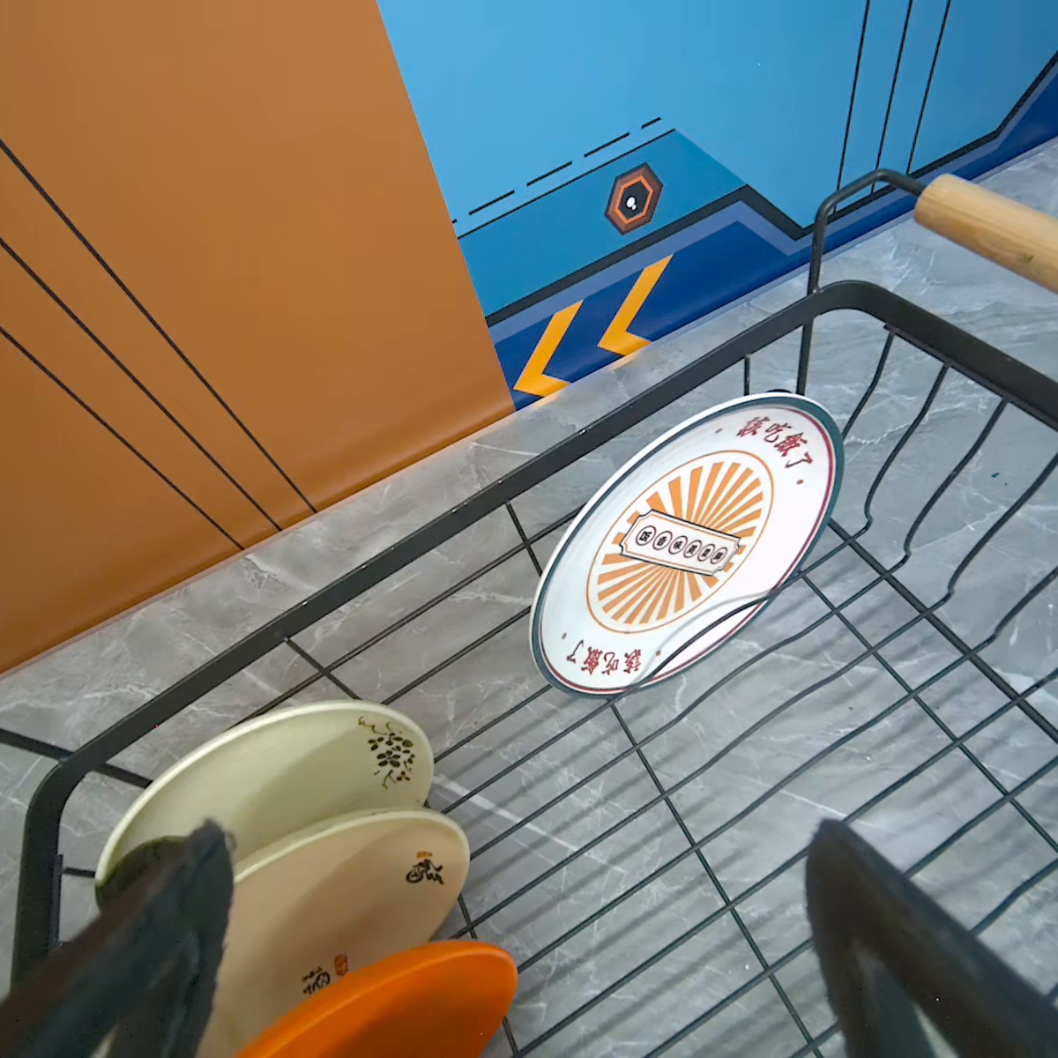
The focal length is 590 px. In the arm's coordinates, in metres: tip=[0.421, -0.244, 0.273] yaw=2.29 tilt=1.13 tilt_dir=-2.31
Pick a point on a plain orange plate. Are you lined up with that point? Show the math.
Plain orange plate: at (410, 999)
Going straight down, the gripper lands at: (634, 957)
Error right in the picture ≈ -0.077 m
Error up in the picture ≈ -0.015 m
Picture right, in the arm's axes = (cos(yaw), sin(yaw)) = (cos(2.29), sin(2.29)) = (-0.659, 0.752)
Picture up, in the arm's axes = (-sin(yaw), cos(yaw)) = (-0.752, -0.659)
Move = error right · picture right + error up · picture up = -0.077 · (-0.659, 0.752) + (-0.015) · (-0.752, -0.659) = (0.062, -0.048) m
Target = tip + move = (0.421, -0.244) + (0.062, -0.048) = (0.483, -0.292) m
Distance to move = √(0.062² + (-0.048)²) = 0.078 m
Lined up (within 0.02 m)? 0.078 ≥ 0.02, so no
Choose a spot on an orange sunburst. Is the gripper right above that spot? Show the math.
Orange sunburst: at (685, 540)
Going straight down, the gripper lands at: (634, 957)
Error right in the picture ≈ 0.052 m
Error up in the picture ≈ 0.157 m
Picture right, in the arm's axes = (cos(yaw), sin(yaw)) = (cos(2.29), sin(2.29)) = (-0.659, 0.752)
Picture up, in the arm's axes = (-sin(yaw), cos(yaw)) = (-0.752, -0.659)
Move = error right · picture right + error up · picture up = 0.052 · (-0.659, 0.752) + 0.157 · (-0.752, -0.659) = (-0.152, -0.064) m
Target = tip + move = (0.421, -0.244) + (-0.152, -0.064) = (0.269, -0.308) m
Distance to move = √((-0.152)² + (-0.064)²) = 0.165 m
Lined up (within 0.02 m)? 0.165 ≥ 0.02, so no
